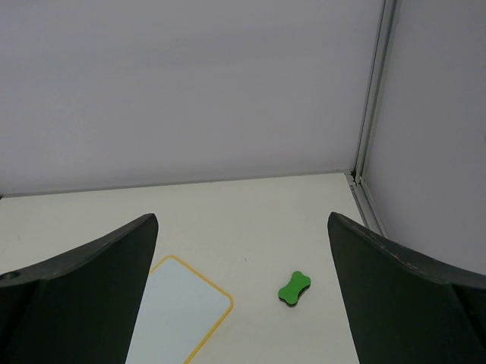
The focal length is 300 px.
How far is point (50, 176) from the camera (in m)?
0.929
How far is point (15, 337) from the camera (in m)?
0.063
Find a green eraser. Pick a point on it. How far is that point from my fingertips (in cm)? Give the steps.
Where the fingertips would meet: at (241, 221), depth ≈ 14.9 cm
Green eraser: at (289, 293), depth ≈ 59.9 cm
Forward = object depth − fingertip depth = 59.9 − 14.9 = 45.0 cm
Right of the fingertips ≈ 9.4 cm
Down from the fingertips ≈ 20.1 cm
Total distance = √(forward² + right² + down²) = √(45.0² + 9.4² + 20.1²) = 50.2 cm
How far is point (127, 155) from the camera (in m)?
0.876
